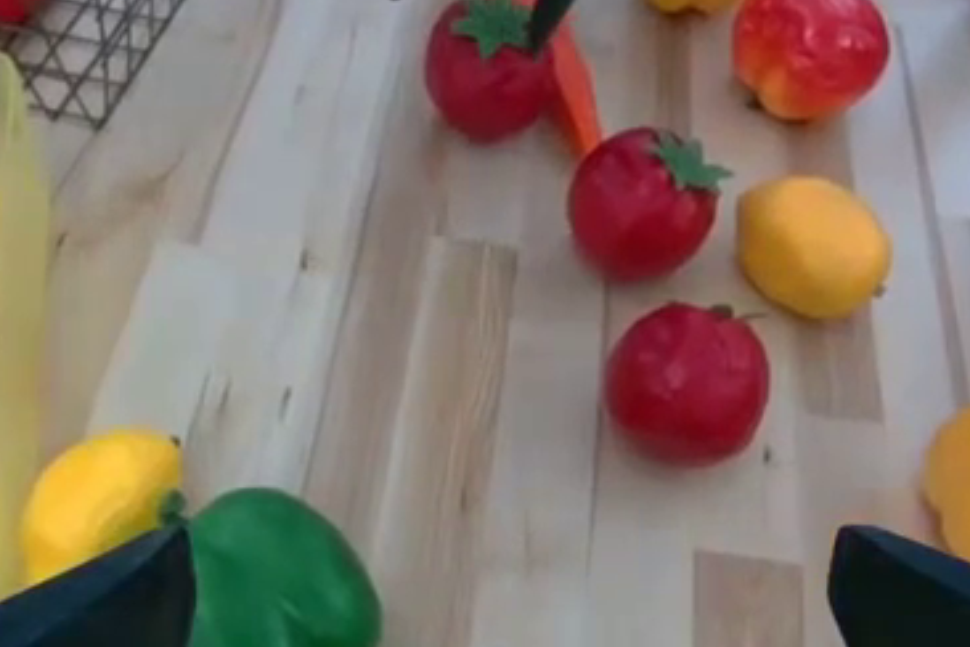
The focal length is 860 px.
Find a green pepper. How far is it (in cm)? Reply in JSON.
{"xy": [287, 600], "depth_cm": 27.2}
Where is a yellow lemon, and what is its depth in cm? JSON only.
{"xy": [812, 237], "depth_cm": 38.3}
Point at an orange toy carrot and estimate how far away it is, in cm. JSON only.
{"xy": [576, 123], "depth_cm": 44.9}
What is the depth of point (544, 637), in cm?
33.7
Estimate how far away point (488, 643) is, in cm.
33.4
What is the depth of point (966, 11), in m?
0.544
